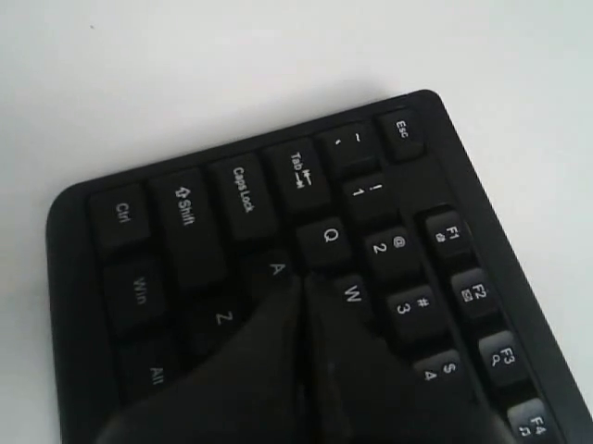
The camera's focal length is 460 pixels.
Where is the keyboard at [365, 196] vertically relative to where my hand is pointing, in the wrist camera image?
Up by 2.5 centimeters
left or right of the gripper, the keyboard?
Right
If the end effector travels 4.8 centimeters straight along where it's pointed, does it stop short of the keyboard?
Nope
